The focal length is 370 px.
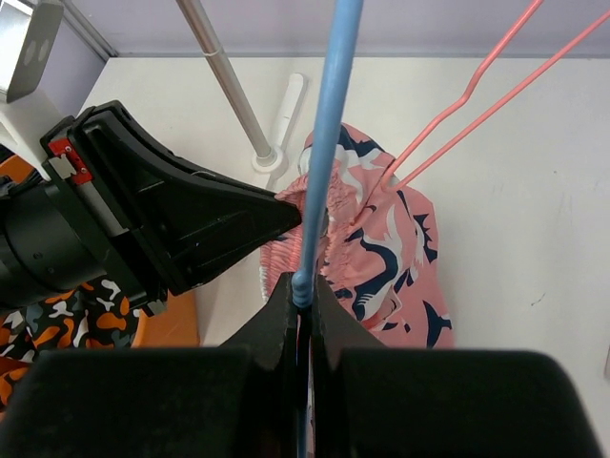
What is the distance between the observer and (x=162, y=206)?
195 mm

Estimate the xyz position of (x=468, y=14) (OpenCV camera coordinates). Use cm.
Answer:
(25.5, -34.8, 58.9)

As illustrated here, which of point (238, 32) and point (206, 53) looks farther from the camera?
point (238, 32)

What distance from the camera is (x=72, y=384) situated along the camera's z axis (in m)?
0.032

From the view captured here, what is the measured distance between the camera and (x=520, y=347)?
17.82 inches

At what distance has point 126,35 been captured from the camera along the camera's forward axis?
0.834 meters

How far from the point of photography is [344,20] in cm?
7.8

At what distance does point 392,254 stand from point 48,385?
0.240m

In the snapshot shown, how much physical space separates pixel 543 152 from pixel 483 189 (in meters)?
0.105

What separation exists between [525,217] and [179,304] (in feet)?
1.591

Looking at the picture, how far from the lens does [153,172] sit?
18.2cm

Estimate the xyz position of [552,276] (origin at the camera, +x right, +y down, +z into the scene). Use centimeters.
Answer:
(31.3, 5.5, 47.5)

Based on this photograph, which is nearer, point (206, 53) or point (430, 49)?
point (206, 53)

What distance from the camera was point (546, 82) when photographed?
0.583m

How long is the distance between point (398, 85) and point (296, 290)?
0.619 meters

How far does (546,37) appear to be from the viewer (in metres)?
0.589

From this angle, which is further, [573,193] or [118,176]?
[573,193]
